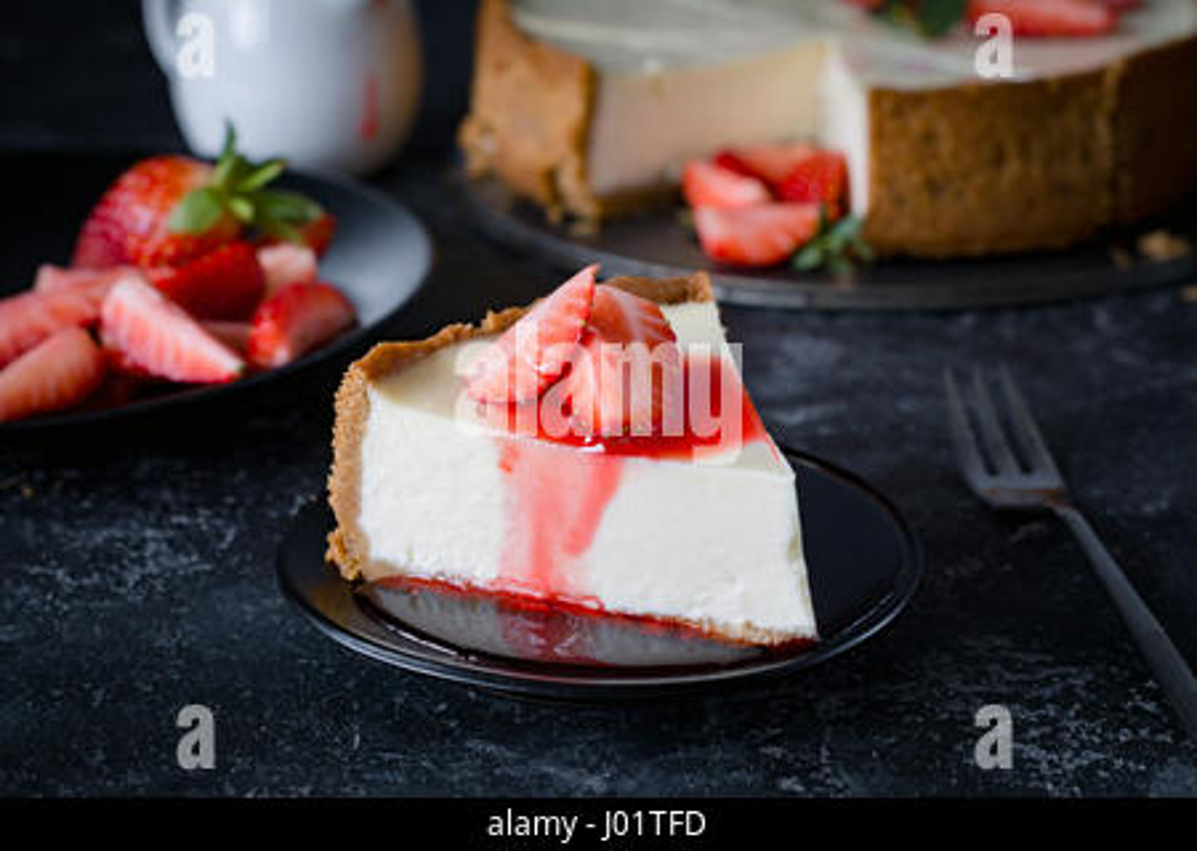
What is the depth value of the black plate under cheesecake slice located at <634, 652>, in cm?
51.5
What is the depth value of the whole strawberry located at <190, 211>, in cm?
66.7
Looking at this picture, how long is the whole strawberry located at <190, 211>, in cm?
6.5
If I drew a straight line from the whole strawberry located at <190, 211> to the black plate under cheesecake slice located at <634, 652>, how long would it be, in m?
0.220
